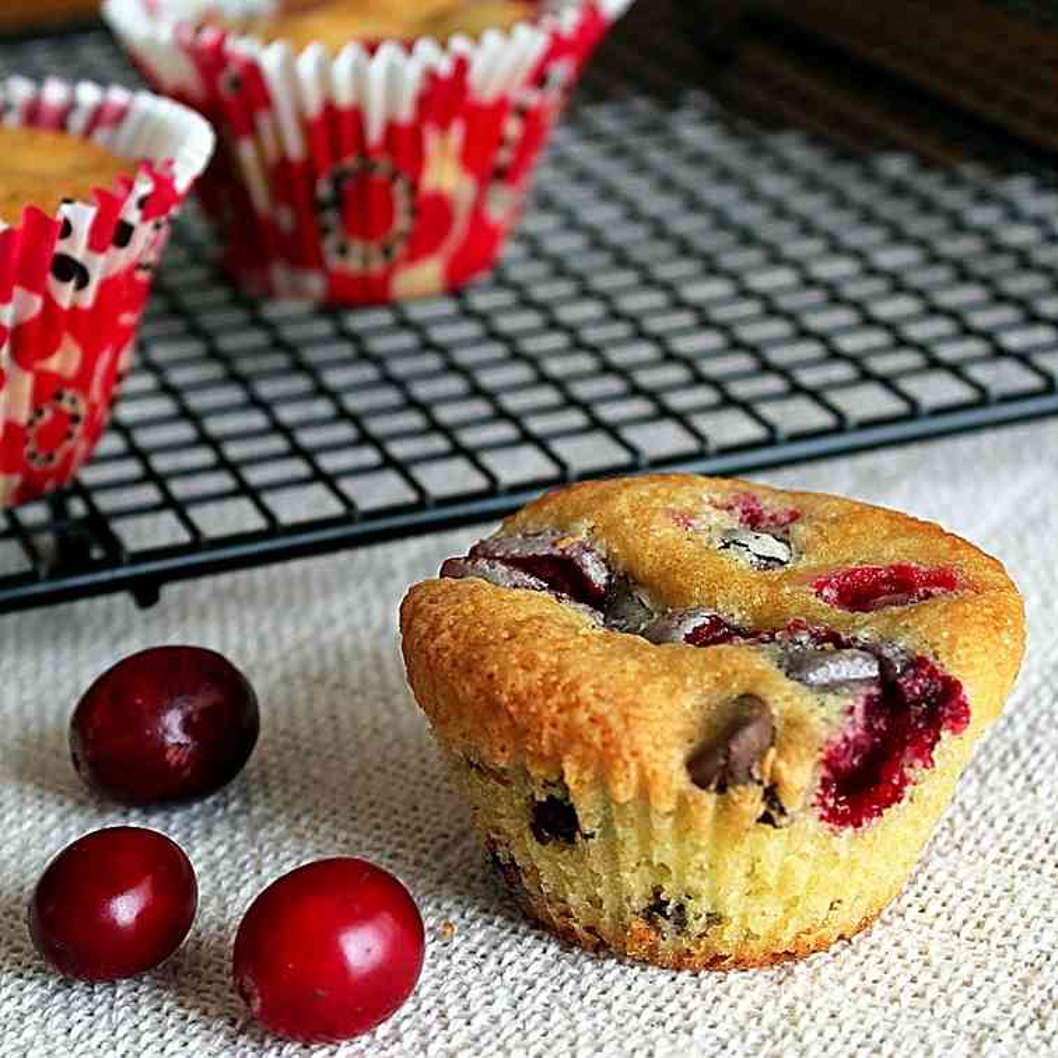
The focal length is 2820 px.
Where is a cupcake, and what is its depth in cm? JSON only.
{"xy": [708, 707], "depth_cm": 27.8}
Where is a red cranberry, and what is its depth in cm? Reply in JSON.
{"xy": [164, 727], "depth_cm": 30.9}
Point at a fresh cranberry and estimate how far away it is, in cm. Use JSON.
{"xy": [329, 950], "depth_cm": 27.4}
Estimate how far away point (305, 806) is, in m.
0.318
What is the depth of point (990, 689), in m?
0.286
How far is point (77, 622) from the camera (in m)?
0.361
